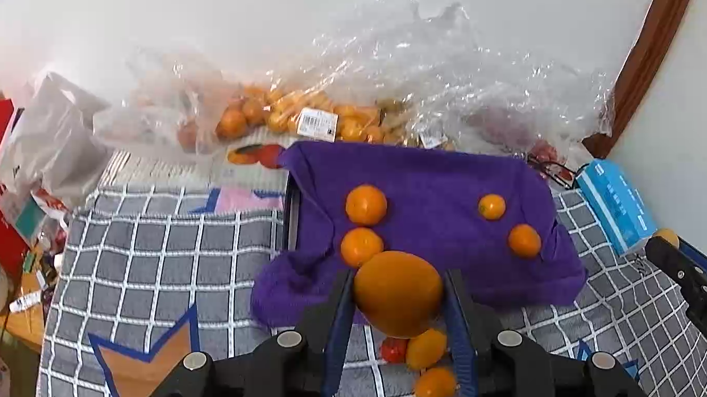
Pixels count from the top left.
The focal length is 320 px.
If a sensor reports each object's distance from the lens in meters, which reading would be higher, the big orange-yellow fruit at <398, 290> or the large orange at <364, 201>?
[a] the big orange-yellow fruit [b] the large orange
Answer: b
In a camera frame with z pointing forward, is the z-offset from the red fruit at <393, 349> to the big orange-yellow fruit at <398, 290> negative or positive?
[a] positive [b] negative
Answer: b
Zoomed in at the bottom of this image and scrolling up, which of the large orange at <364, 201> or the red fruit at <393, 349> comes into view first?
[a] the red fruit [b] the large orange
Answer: a
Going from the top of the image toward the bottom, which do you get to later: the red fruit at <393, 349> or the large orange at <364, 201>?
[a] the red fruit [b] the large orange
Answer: a
